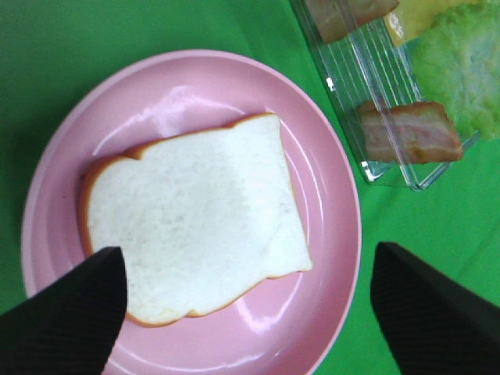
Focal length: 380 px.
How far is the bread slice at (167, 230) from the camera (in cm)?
23.1
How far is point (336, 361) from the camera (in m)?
0.29
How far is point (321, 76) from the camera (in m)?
0.31
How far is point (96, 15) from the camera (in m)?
0.22
